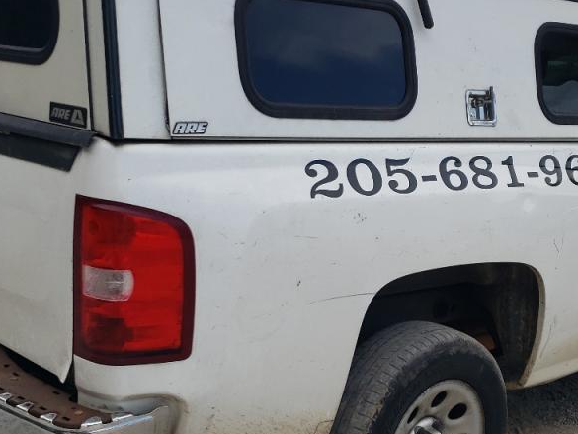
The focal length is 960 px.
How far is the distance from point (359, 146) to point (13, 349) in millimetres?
1208

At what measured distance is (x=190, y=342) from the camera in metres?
2.63

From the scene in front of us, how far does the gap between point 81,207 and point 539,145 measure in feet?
5.80

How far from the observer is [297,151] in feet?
9.33

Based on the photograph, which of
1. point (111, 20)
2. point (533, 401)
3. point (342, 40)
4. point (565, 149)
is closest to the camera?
point (111, 20)

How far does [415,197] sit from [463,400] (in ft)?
2.56

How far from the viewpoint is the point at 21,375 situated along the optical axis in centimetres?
289

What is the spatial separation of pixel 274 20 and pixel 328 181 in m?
0.50

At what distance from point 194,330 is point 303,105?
767 millimetres

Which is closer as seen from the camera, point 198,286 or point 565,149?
point 198,286

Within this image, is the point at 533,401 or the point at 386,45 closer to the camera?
the point at 386,45

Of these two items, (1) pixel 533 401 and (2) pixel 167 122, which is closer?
(2) pixel 167 122

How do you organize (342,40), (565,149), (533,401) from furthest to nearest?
(533,401) > (565,149) > (342,40)

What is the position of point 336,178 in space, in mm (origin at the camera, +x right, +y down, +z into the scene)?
(144, -116, 2886)

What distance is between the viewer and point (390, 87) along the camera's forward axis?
312cm

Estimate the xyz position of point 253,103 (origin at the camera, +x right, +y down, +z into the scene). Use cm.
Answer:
(-10, -33, 278)

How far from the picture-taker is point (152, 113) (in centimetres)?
259

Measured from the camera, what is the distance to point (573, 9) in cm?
370

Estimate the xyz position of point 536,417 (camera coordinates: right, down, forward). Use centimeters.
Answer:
(120, 97, 454)

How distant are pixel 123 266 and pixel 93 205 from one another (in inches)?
7.0

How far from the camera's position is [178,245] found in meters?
2.56

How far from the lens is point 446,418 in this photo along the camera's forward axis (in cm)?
331

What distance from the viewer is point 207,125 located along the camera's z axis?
268cm
